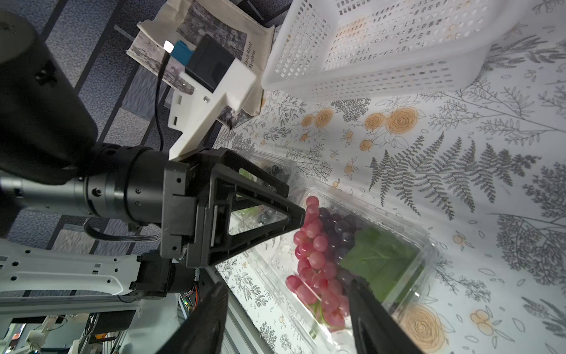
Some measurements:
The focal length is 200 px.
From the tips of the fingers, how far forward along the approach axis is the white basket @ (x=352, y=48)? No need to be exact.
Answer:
40 cm.
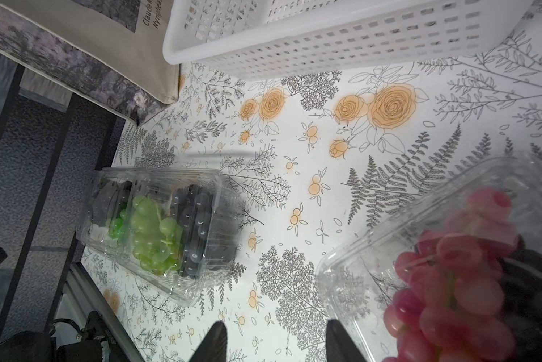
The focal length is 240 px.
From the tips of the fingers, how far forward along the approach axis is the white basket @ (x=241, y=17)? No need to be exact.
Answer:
33 cm.
